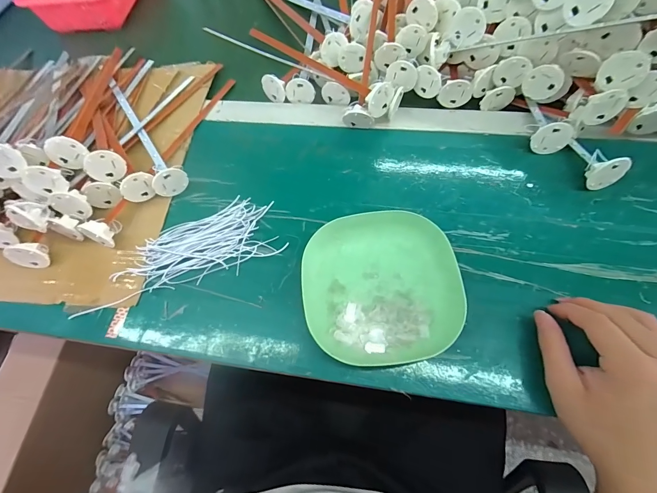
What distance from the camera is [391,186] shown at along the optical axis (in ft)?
1.206

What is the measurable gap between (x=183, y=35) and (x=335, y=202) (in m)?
0.550

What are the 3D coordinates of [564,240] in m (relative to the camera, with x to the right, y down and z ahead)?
(0.239, -0.006, 0.322)

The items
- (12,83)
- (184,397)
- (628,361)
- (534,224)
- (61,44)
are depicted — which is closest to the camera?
(628,361)

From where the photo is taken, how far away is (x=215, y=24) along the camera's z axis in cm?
65.8

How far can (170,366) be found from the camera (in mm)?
965

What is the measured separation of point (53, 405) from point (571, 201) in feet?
3.656

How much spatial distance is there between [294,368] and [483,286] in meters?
0.196

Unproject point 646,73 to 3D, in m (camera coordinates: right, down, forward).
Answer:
(0.312, -0.170, 0.313)

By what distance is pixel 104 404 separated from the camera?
2.897ft

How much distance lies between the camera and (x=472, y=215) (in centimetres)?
34.2

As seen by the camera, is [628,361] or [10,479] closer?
[628,361]

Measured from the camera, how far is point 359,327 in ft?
0.980

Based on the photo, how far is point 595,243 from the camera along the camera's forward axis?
0.318m

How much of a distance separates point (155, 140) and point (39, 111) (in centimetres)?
20.2

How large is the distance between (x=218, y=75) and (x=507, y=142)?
0.418 m

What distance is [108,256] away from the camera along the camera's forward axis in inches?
14.05

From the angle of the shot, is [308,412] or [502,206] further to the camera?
[308,412]

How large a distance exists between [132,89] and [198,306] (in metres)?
0.365

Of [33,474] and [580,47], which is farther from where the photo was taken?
[33,474]

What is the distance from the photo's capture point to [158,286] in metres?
0.339

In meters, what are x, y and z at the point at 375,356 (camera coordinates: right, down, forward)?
(0.042, 0.098, 0.284)

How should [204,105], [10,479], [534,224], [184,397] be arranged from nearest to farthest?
[534,224] → [204,105] → [10,479] → [184,397]
